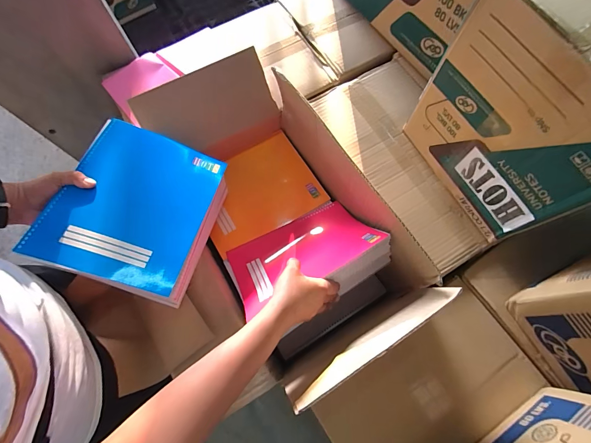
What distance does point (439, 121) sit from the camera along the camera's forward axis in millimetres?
515

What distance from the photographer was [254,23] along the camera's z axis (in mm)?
724

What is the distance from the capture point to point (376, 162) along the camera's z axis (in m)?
0.598

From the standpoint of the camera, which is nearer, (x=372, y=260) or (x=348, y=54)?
(x=372, y=260)

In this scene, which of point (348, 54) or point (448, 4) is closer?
point (448, 4)

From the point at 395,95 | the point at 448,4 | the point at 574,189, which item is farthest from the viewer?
the point at 395,95

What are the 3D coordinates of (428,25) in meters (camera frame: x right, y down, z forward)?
(0.251, -0.370, 0.572)

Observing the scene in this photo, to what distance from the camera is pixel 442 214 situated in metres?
0.557

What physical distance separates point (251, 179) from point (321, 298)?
0.333 metres

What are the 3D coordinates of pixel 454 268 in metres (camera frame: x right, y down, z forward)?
(0.279, 0.083, 0.533)

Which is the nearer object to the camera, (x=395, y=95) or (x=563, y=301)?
(x=563, y=301)

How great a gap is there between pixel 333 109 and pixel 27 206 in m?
0.542

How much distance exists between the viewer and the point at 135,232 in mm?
432

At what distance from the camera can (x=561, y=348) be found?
455 mm

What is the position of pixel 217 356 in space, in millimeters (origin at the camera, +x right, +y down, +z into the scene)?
(-88, 151, 342)

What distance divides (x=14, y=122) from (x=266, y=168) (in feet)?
5.410

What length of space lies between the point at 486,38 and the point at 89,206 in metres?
0.569

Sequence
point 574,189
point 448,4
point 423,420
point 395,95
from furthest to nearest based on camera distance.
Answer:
point 395,95
point 448,4
point 423,420
point 574,189

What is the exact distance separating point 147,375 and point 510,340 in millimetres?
589

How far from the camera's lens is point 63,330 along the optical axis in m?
0.347

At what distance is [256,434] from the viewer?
1.029m

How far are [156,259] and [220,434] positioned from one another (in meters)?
0.918

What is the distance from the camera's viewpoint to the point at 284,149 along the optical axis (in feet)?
2.192
